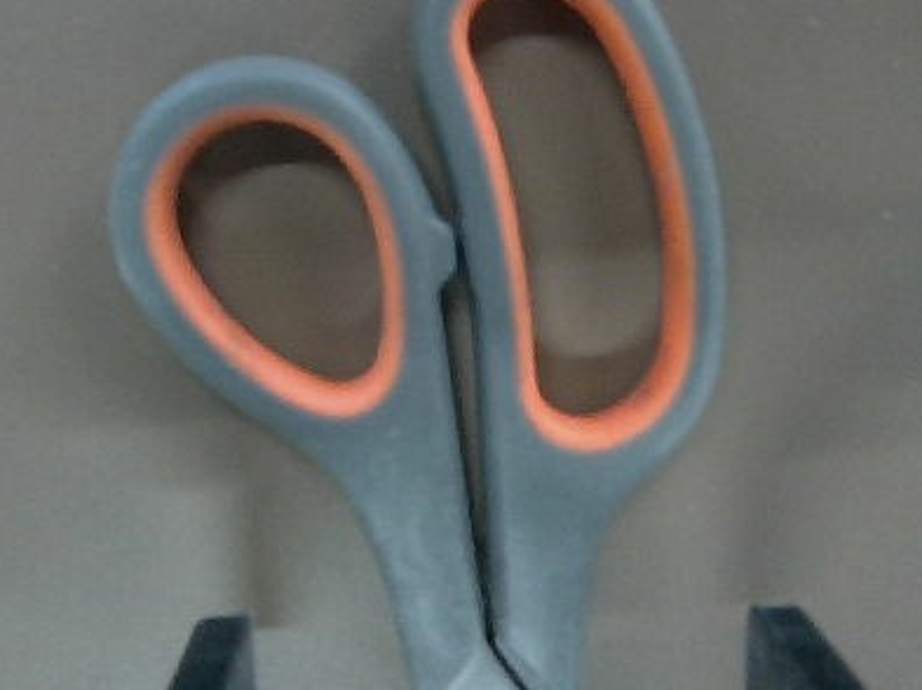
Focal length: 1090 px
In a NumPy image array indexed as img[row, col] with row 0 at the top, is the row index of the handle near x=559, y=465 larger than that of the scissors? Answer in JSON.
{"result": "no"}
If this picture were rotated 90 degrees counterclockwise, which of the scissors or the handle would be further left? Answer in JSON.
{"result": "the handle"}
